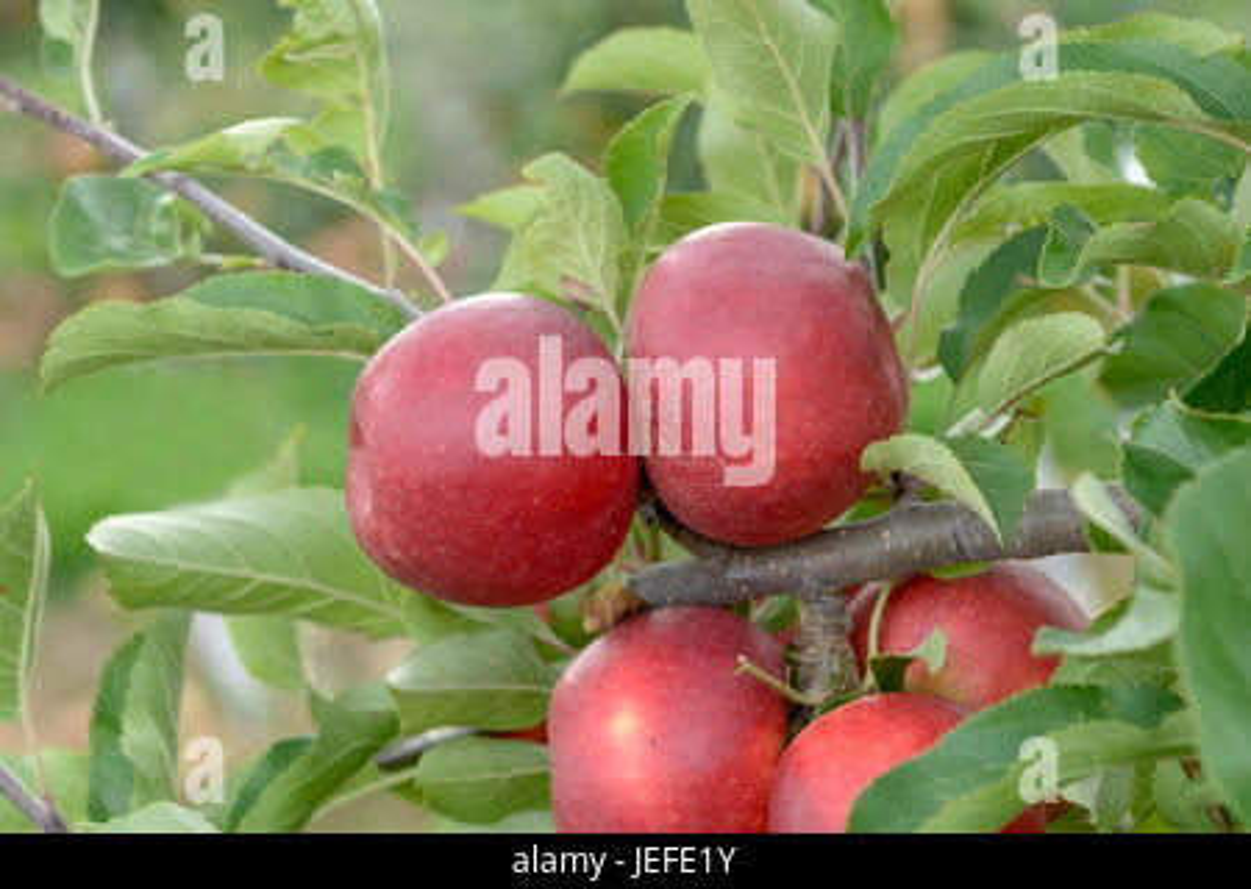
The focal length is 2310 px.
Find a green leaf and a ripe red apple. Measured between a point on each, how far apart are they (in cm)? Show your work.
Green leaf: at (223, 326), depth ≈ 59.1 cm
Ripe red apple: at (807, 379), depth ≈ 55.8 cm
Difference across the image ≈ 14.8 cm
Depth difference = 59.1 - 55.8 = 3.3 cm
Total distance = √(difference across the image² + depth difference²) = √(14.8² + 3.3²) = 15.2 cm
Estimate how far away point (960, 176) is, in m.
0.585
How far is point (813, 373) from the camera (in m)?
0.558
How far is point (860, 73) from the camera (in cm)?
62.6
